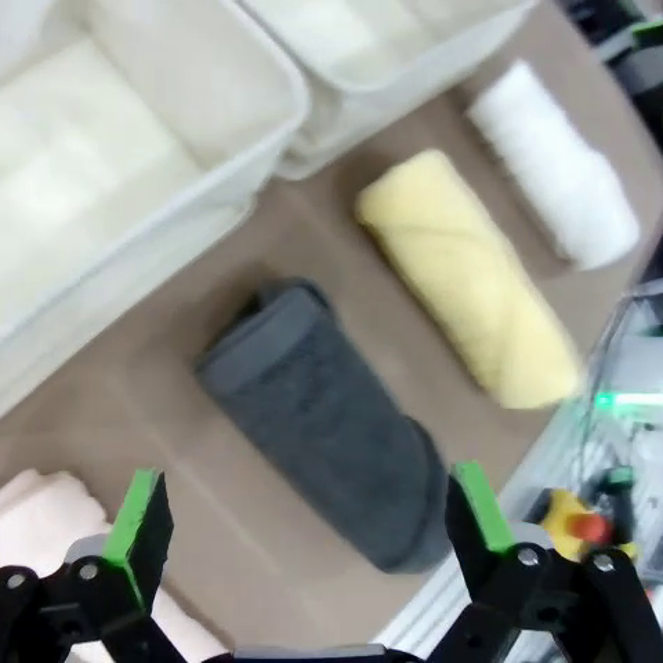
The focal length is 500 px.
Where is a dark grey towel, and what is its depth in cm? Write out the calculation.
Pixel: (283, 372)
Edges: (288, 480), (387, 394)
Apparent span = sqrt((387 - 288)^2 + (480 - 394)^2) = 131 px
Actual span: about 8.1 cm
Depth = focal length * actual span / apparent span = 500 * 8.1 / 131 = 30.9 cm
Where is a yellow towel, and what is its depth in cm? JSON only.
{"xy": [431, 224], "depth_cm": 33.9}
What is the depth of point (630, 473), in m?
0.62
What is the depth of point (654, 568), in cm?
69.5
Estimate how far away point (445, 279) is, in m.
0.35
